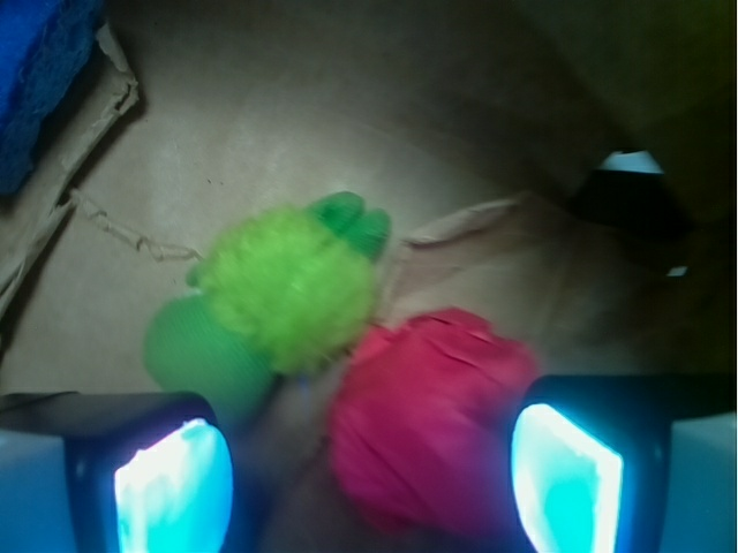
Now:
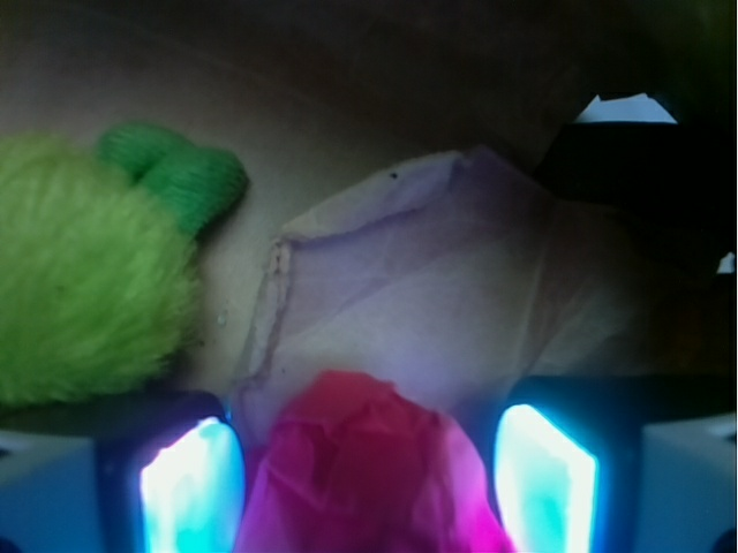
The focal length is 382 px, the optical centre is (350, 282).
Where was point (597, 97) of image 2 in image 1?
[616, 151]
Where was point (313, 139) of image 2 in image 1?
[420, 176]
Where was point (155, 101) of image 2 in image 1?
[325, 152]
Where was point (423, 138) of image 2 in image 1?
[493, 175]
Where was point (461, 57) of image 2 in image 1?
[523, 121]
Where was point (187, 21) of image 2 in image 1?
[344, 98]
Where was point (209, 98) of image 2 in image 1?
[357, 150]
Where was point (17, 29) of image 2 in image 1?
[236, 98]
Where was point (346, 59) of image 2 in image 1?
[445, 122]
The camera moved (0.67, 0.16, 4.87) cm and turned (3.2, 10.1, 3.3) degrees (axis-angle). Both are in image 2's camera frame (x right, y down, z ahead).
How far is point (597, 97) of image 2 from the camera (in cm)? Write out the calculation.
In image 1: (616, 151)
Lens distortion: too large to triangulate
Estimated depth ≈ 7.5 cm
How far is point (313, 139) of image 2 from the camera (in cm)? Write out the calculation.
In image 1: (420, 176)
Lens distortion: small
With the camera's turn undone = (420, 176) rotated by (-3.2, -10.1, -3.3) degrees = (346, 198)
Parallax in y = 198 - 139 = 59 px
Pixels from centre = 198 - 282 = -84 px
Depth = (focal length · move down - pixels from centre · move ahead) / parallax = (382 · 0.16 - (-84) · 4.87) / 59 = (61.12 - (-409.08)) / 59 = 470.2 / 59 = 8.0 cm
